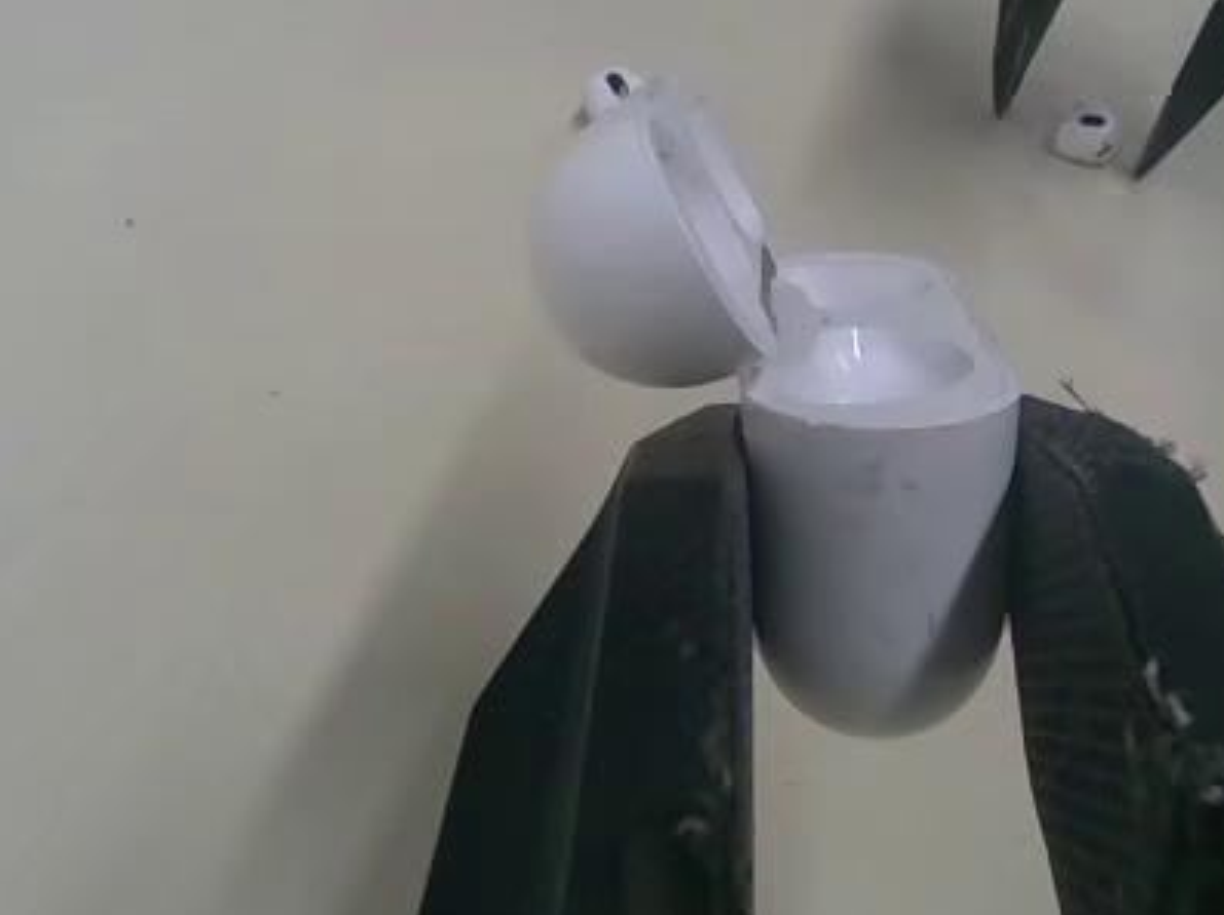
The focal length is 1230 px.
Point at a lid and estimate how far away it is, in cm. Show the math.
Pixel: (658, 266)
Edge pixels: (586, 127), (713, 380)
Size in pixels = sqrt((713 - 586)^2 + (380 - 127)^2) = 283 px
Physical size ≈ 2.0 cm
Depth = focal length * physical size / size in pixels = 1230 * 2.0 / 283 = 8.7 cm
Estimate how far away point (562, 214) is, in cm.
8.6
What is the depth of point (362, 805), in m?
0.151
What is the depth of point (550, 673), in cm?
6.7
